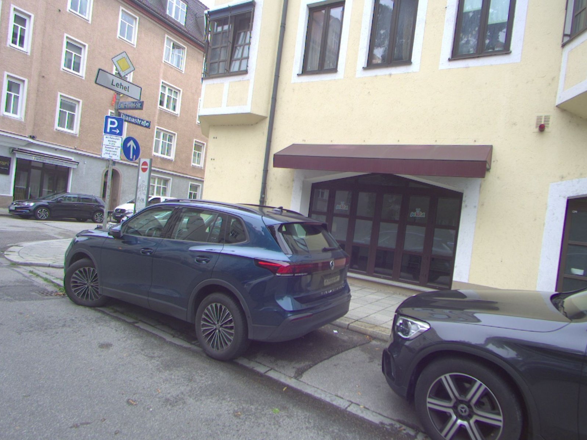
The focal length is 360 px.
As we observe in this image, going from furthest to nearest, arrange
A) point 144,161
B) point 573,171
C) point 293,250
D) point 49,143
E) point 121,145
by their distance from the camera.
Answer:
point 49,143
point 144,161
point 121,145
point 573,171
point 293,250

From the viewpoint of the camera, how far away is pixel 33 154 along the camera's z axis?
21.2 meters

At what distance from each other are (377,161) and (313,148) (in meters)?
1.98

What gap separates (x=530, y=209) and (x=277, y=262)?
5710 mm

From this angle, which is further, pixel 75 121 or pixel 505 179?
pixel 75 121

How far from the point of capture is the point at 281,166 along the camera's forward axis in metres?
9.03

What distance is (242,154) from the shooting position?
422 inches

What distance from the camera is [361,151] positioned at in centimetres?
833

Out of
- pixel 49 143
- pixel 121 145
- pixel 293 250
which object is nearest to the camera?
pixel 293 250

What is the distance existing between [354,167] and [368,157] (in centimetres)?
38

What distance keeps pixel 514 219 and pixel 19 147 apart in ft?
79.4

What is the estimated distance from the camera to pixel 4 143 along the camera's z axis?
2024 centimetres

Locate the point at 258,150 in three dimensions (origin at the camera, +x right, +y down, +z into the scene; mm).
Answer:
(-987, -1881, 10420)

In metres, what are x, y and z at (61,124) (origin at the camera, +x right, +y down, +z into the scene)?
(-14.18, -5.60, 23.16)

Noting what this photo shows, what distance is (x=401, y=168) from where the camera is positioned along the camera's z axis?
24.2 ft

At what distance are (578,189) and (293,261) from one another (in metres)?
5.97

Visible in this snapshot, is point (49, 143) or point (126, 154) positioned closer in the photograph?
point (126, 154)

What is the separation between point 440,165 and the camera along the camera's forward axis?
22.8 ft

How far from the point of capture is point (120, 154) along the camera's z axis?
8625 mm

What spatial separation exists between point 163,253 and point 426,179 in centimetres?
579

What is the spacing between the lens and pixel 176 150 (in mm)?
29571

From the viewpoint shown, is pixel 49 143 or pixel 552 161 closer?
pixel 552 161

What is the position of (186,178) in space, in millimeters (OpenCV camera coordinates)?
(-8837, -3278, 30584)
